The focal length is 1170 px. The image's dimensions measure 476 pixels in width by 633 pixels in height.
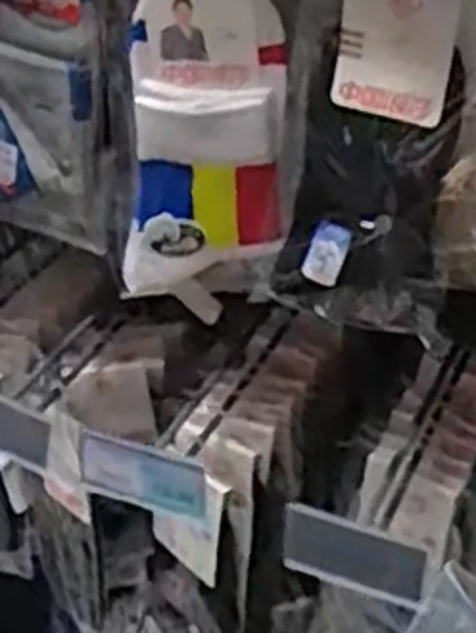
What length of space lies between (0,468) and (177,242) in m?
0.27

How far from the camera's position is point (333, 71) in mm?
610

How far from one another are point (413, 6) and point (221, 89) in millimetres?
124

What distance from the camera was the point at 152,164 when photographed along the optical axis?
2.246 feet

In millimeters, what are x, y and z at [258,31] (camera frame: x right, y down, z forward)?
(11, -158, 636)

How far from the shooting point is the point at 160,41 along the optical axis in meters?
0.64

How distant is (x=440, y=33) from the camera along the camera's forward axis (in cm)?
57.7

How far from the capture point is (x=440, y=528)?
775 millimetres

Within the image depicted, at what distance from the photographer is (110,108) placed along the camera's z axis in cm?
70.1

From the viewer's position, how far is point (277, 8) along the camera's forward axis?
625 mm

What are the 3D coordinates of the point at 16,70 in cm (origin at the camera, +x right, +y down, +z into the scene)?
(-13.9, -15.5, 71.8)

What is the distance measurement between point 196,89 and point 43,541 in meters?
0.45

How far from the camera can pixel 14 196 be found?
77.2cm

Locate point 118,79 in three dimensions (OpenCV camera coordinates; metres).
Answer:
(-0.071, -0.141, 0.681)

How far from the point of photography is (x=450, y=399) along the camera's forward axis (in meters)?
0.82

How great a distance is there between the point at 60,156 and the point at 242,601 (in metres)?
0.32
